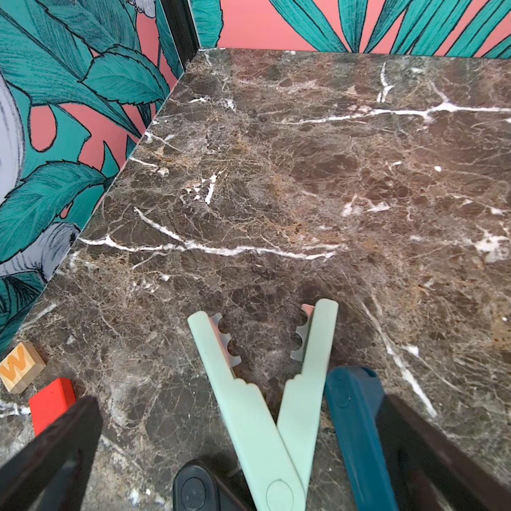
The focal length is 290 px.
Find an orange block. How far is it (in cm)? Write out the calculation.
Location: (20, 368)
Edge pixels: (7, 356), (32, 380)
Apparent size = sqrt((32 - 7)^2 + (380 - 356)^2) = 35 px
Physical size ≈ 3.2 cm
Distance = focal length * physical size / apparent size = 290 * 3.2 / 35 = 26.5 cm
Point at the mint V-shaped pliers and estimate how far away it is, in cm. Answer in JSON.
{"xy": [273, 448], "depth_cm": 18.4}
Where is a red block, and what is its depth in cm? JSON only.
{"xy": [52, 401], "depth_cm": 23.7}
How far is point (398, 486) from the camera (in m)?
0.084
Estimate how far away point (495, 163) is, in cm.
27.5
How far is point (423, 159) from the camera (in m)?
0.292
